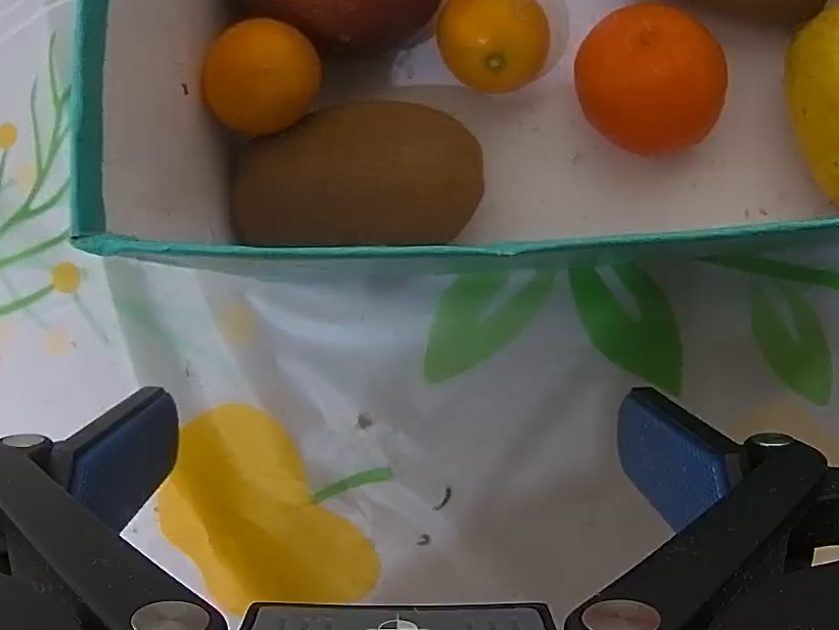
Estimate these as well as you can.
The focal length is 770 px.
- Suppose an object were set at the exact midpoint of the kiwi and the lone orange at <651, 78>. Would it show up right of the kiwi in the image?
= yes
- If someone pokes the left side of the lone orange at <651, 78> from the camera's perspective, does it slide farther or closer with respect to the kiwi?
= farther
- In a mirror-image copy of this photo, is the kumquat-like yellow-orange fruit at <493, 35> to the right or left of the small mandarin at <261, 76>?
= left
